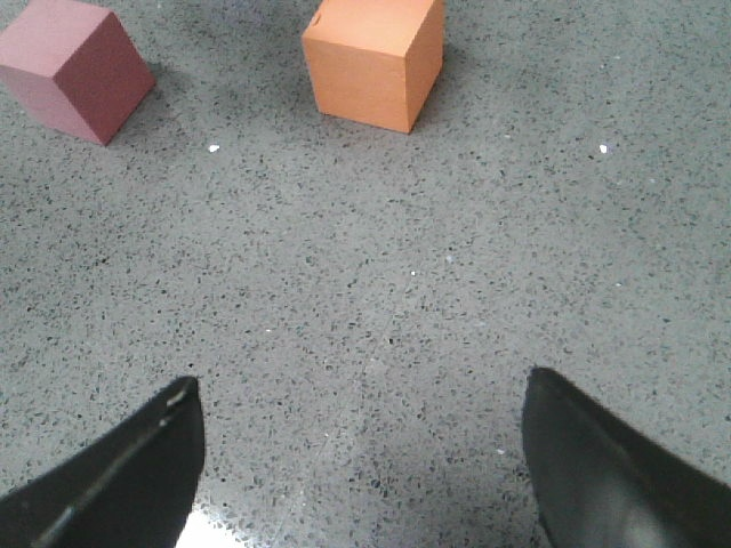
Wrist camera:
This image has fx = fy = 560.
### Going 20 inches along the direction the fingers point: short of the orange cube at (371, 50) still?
no

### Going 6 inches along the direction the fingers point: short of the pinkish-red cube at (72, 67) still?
yes

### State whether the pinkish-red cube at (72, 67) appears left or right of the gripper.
left

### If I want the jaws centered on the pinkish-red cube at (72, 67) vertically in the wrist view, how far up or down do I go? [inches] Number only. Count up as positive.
2.4

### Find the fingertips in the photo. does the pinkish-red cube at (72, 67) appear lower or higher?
higher

